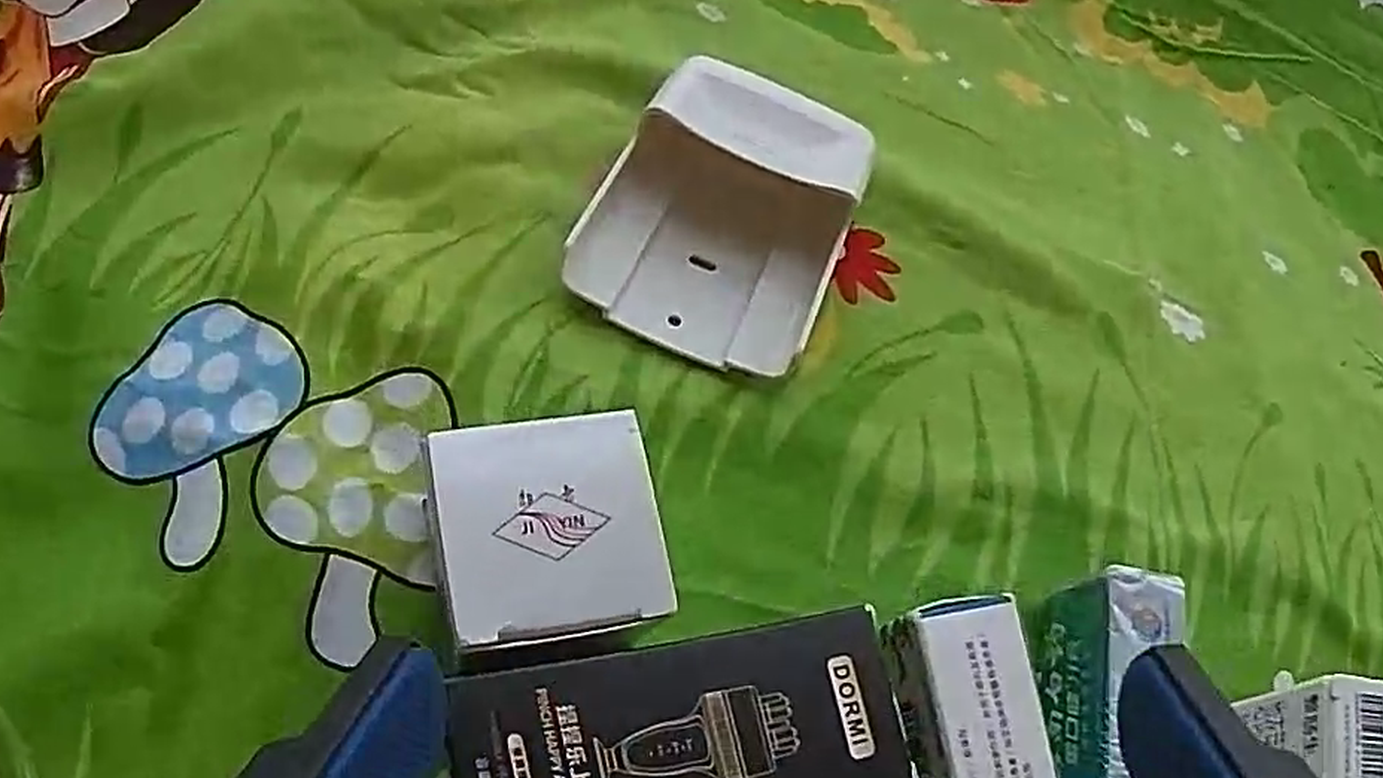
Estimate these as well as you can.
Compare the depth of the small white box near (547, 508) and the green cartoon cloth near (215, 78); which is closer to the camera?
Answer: The small white box
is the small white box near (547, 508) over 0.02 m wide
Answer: Yes
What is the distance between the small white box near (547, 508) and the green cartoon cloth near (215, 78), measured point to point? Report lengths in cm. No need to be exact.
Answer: 17 cm
